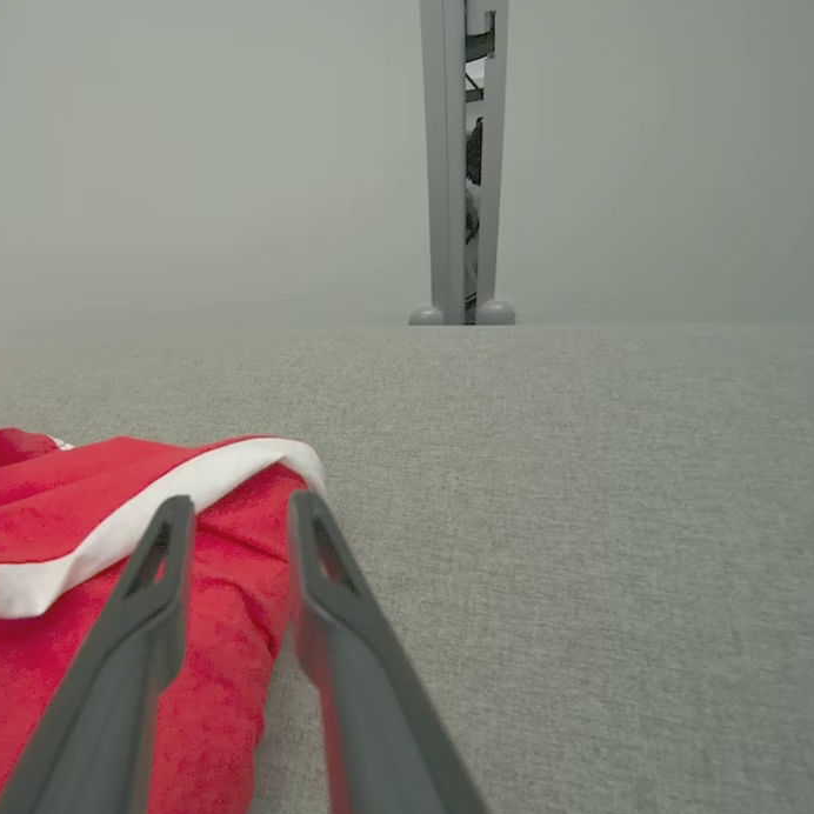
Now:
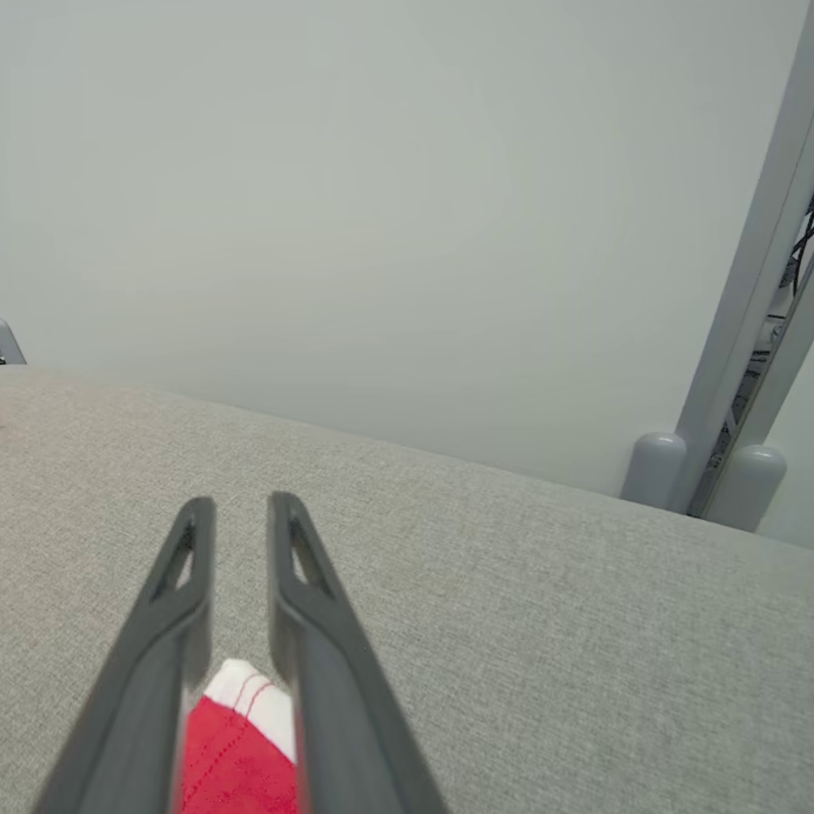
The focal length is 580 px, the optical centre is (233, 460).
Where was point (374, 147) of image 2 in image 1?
[157, 117]
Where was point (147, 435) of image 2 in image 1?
[3, 357]
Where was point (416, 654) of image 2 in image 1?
[194, 411]
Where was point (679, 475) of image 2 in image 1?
hidden
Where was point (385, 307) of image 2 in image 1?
[200, 250]
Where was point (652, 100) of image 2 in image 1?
[339, 46]
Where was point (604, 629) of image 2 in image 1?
[315, 372]
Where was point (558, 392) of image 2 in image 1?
[344, 292]
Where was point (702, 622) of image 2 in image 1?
[378, 355]
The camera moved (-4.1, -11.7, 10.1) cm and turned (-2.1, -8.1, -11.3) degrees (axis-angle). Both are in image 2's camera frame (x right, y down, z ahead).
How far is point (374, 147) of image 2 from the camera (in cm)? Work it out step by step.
Same point in image 1: (157, 117)
Lens distortion: small
Corrected for the turn = (157, 117) rotated by (2.1, 8.1, 11.3) degrees = (310, 87)
Disparity in x = 310 − 374 = -64 px
Pixels from centre = 310 − 233 = 77 px
Depth = (focal length × move right − pixels from centre × move ahead) ÷ disparity = (580 × (-4.1) − 77 × 10.1) ÷ (-64) = (-2378 − 777.7) ÷ (-64) = -3155.7 ÷ (-64) = 49.3 cm
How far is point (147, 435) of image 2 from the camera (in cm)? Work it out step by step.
Same point in image 1: (3, 357)
Lens distortion: small
Corrected for the turn = (3, 357) rotated by (2.1, 8.1, 11.3) degrees = (117, 306)
Disparity in y = 306 − 435 = -129 px
Pixels from centre = 306 − 460 = -154 px
Depth = (focal length × move down − pixels from centre × move ahead) ÷ disparity = (580 × (-11.7) − (-154) × 10.1) ÷ (-129) = (-6786 − (-1555.4)) ÷ (-129) = -5230.6 ÷ (-129) = 40.5 cm
